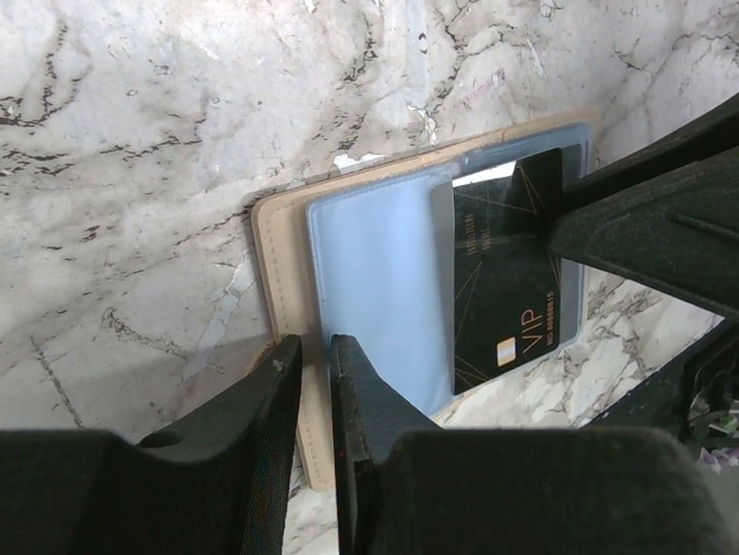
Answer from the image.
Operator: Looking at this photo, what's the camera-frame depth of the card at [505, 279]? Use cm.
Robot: 19.2 cm
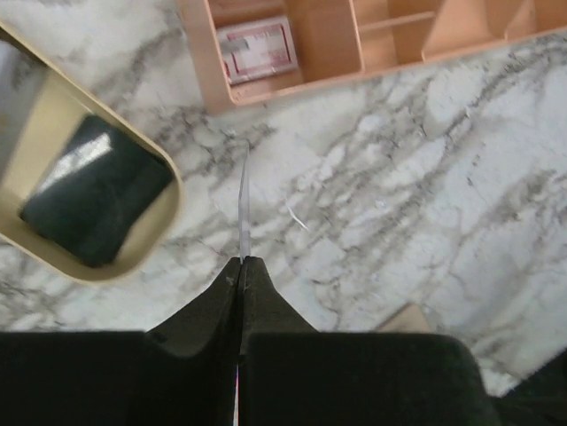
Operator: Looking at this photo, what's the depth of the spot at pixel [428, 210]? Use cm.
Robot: 36.7 cm
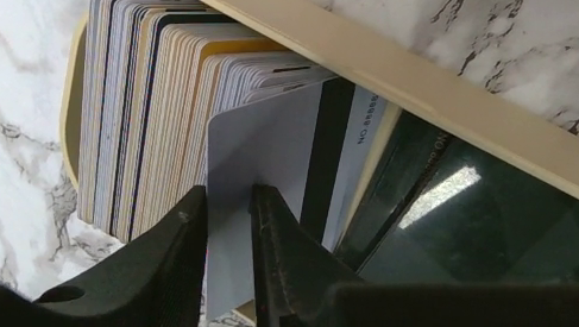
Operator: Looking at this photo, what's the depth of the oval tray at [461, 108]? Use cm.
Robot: 13.3 cm
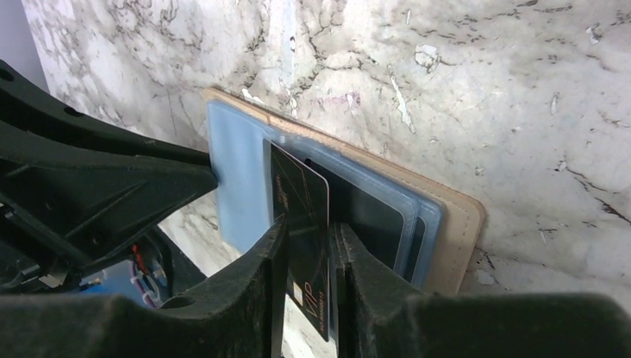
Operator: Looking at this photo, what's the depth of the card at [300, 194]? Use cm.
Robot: 16.2 cm
